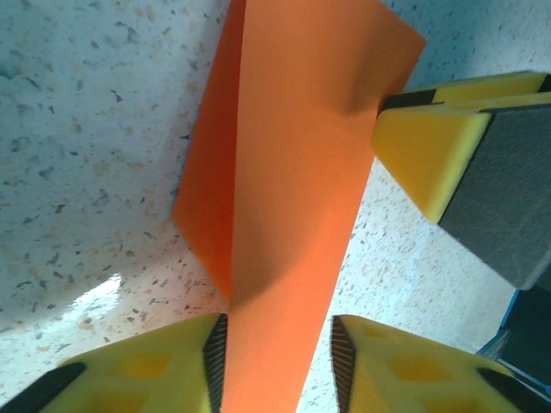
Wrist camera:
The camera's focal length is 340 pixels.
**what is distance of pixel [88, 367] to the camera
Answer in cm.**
Depth: 6.1 cm.

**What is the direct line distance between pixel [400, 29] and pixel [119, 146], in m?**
approx 0.124 m

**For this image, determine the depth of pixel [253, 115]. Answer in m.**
Estimated at 0.109 m.

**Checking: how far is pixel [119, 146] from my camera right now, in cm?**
It's roughly 8.9 cm from the lens.

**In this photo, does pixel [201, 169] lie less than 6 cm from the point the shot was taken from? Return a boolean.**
false

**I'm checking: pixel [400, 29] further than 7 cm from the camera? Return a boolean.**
true

